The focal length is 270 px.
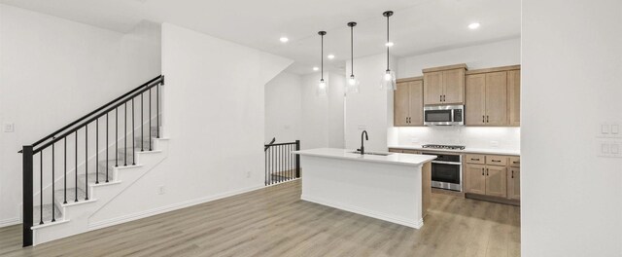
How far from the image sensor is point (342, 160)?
417 cm

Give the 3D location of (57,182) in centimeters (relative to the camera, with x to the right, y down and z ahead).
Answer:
(-369, 79, 388)

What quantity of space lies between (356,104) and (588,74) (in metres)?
4.44

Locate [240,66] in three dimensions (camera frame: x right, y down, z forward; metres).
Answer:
(-1.38, -1.21, 5.21)

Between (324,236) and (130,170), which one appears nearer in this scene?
(324,236)

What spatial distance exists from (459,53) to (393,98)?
1.55 m

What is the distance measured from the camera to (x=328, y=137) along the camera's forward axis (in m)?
8.22

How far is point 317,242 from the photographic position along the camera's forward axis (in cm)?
299

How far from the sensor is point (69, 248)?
9.30ft

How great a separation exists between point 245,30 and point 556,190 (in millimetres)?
4370

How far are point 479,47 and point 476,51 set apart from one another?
3.2 inches

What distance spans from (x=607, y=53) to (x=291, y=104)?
6.87 metres

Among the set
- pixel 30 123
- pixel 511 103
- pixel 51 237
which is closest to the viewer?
pixel 51 237

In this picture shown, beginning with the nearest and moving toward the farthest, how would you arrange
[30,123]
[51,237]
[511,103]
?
[51,237], [30,123], [511,103]

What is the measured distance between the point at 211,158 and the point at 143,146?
1.08 m

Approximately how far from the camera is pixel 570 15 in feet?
6.08

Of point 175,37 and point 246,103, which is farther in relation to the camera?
point 246,103

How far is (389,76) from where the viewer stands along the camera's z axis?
3520mm

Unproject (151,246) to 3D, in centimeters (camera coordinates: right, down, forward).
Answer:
(-173, 128, 288)

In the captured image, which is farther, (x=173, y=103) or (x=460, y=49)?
(x=460, y=49)

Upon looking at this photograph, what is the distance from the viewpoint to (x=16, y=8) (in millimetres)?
3520

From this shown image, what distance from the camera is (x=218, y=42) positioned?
4.82m

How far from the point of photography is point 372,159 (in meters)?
3.55
